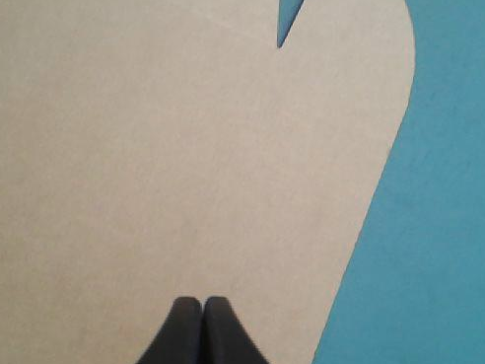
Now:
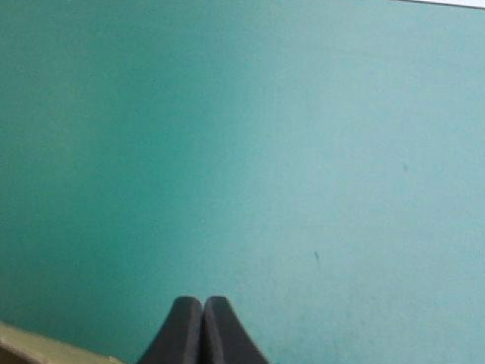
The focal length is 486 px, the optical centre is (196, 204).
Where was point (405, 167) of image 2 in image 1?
out of view
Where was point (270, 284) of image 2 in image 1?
out of view
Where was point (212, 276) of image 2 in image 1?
out of view
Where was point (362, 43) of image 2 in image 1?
out of view
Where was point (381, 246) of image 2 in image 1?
out of view
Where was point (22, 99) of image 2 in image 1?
out of view
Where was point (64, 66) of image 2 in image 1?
out of view
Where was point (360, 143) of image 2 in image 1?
out of view
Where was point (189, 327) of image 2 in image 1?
on the gripper
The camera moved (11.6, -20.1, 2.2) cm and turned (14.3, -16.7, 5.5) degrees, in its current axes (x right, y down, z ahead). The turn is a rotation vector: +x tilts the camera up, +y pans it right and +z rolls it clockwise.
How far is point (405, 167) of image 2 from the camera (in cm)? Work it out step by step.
Same point in image 1: out of view, so can't triangulate
Depth ≈ 35.3 cm
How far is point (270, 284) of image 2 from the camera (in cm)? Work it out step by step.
Same point in image 1: out of view, so can't triangulate
Depth ≈ 34.4 cm
